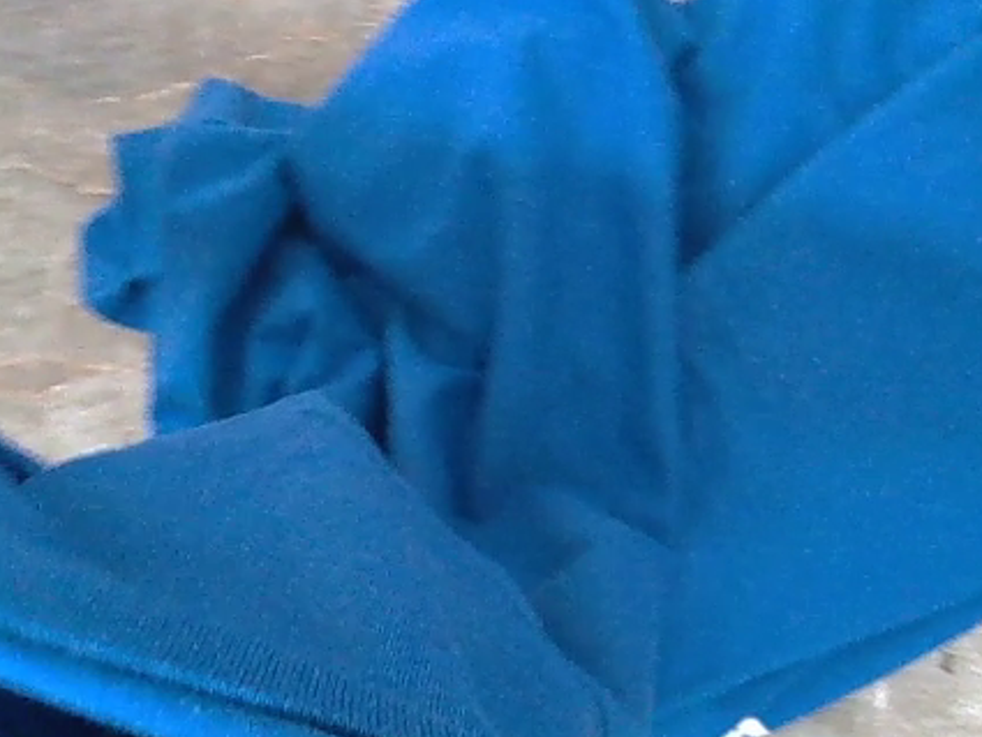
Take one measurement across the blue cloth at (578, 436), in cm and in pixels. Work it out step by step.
Actual size ≈ 24.9 cm
Edges: (372, 48), (731, 723)
Size in pixels = √((731 - 372)² + (723 - 48)²) = 765 px
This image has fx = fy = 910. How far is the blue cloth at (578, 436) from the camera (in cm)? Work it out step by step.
Distance from the camera = focal length × actual size / size in pixels = 910 × 24.9 / 765 = 29.6 cm
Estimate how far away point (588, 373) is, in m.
0.286
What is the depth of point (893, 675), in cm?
28.2
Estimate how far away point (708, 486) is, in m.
0.283
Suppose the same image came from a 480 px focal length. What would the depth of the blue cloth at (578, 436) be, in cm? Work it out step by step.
Distance from the camera = focal length × actual size / size in pixels = 480 × 24.9 / 765 = 15.6 cm
